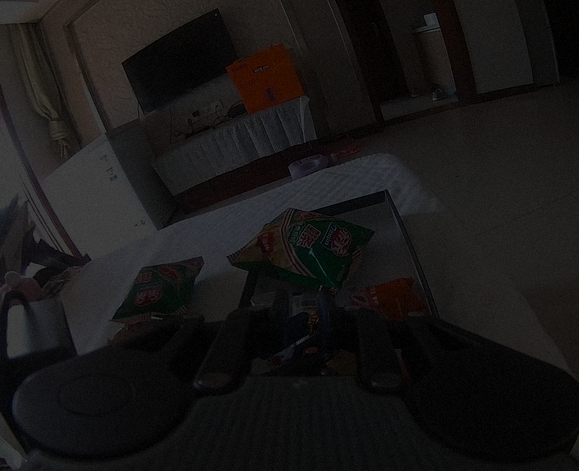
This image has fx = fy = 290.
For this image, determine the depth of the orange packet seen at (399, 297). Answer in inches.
Maybe 8.6 in.
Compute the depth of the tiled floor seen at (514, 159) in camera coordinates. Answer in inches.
It's about 44.7 in away.
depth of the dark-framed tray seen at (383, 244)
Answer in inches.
It's roughly 12.9 in from the lens.
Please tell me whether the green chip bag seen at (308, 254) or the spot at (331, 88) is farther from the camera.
The spot at (331, 88).
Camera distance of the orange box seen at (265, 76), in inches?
The depth is 65.5 in.
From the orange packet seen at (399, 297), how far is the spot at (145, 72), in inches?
About 100.2 in.
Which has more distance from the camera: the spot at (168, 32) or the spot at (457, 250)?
The spot at (168, 32) is the more distant one.
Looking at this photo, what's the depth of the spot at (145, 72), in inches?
Close to 75.6 in.
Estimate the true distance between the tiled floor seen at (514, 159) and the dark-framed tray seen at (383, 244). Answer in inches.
About 54.2 in, straight-line.
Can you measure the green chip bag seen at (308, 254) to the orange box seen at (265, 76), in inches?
It's about 68.3 in.
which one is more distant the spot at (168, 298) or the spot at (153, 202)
Farther: the spot at (153, 202)
